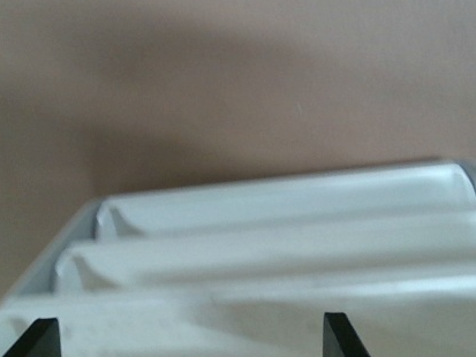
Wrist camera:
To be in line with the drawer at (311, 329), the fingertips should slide 48 mm to the right.
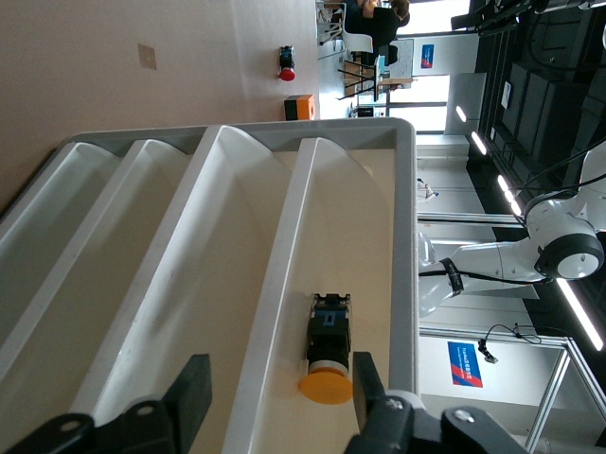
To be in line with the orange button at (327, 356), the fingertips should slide 23 mm to the right.
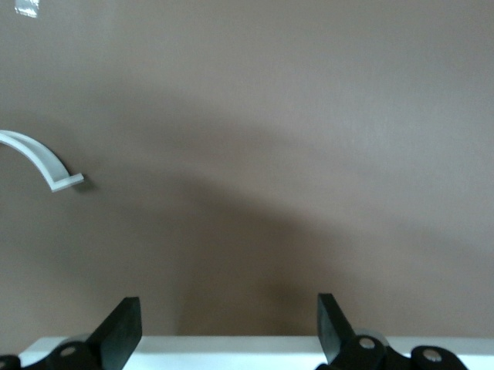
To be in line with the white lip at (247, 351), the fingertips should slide 9 mm to the right.
